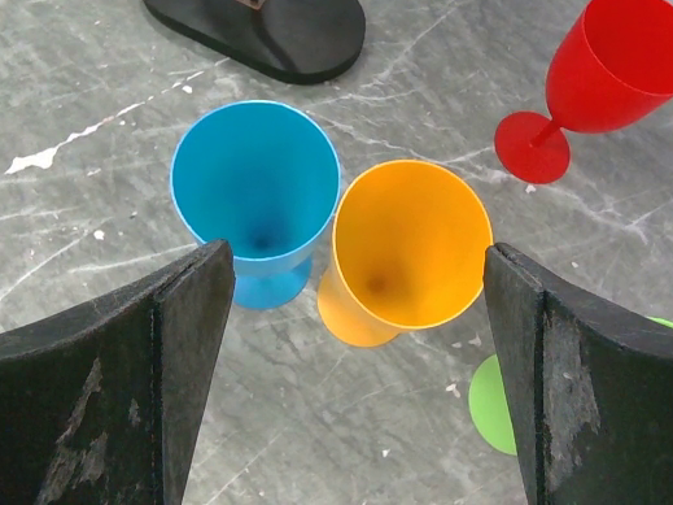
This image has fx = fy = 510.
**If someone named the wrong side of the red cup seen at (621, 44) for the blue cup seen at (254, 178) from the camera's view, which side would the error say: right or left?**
Right

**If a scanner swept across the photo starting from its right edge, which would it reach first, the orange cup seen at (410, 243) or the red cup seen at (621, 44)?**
The red cup

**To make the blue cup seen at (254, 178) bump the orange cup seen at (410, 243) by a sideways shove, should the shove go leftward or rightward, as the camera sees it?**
Rightward

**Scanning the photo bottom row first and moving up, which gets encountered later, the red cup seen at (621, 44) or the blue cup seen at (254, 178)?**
The red cup

